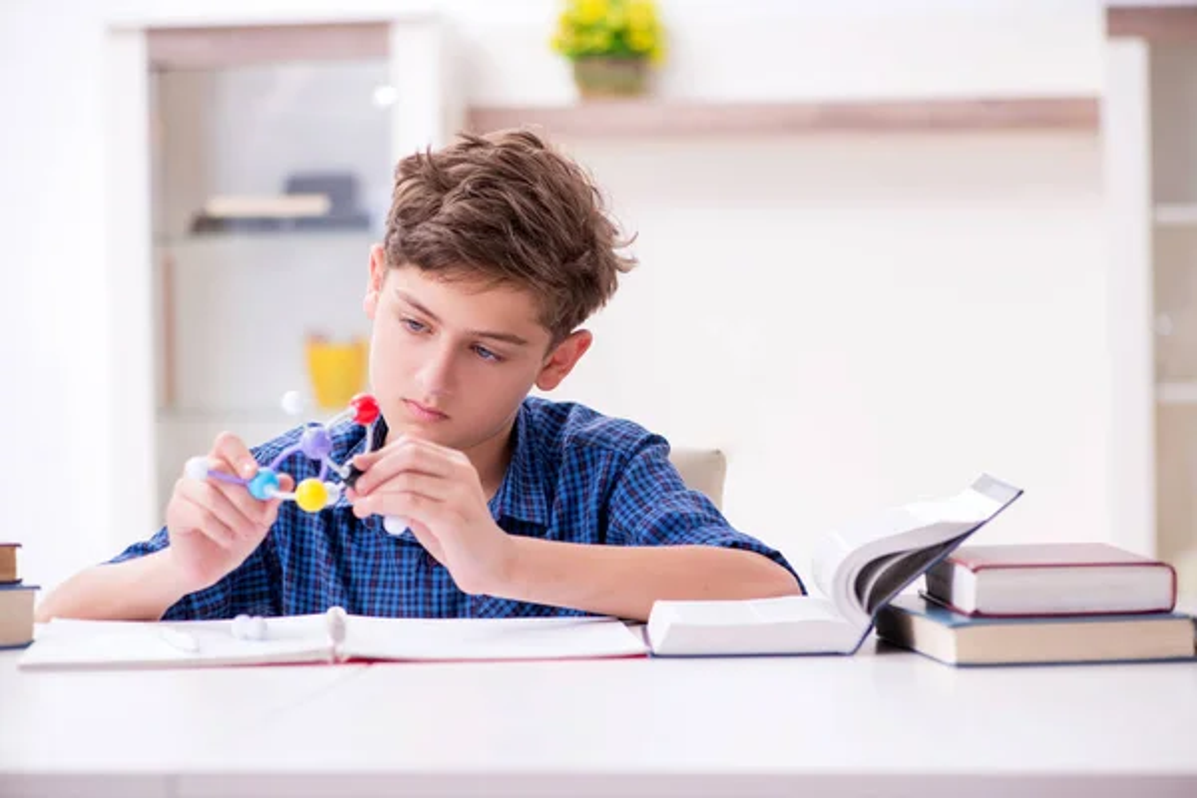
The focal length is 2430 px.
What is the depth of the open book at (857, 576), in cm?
219.5
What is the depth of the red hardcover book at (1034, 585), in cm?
215.3
